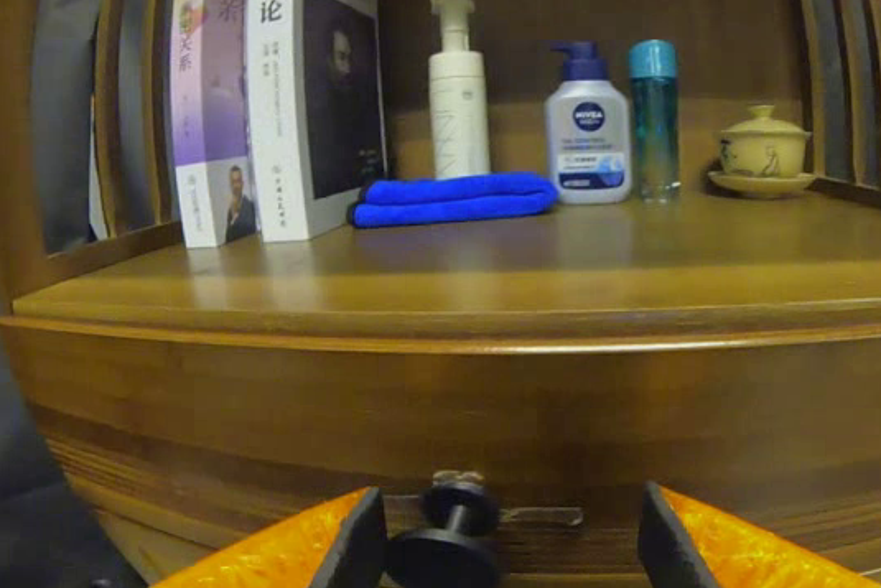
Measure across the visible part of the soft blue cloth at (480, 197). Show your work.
Real size ≈ 13.3 cm
Opposite edges: (355, 206), (555, 192)
Size in pixels = sqrt((555 - 355)^2 + (206 - 192)^2) = 200 px
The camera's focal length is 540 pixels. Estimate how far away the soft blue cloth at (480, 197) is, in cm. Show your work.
Distance = focal length * real size / size in pixels = 540 * 13.3 / 200 = 35.9 cm
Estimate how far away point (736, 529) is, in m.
0.113
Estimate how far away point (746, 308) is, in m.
0.158
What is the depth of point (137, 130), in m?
0.302
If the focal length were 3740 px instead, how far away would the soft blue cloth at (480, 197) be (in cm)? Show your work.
Distance = focal length * real size / size in pixels = 3740 * 13.3 / 200 = 248.7 cm
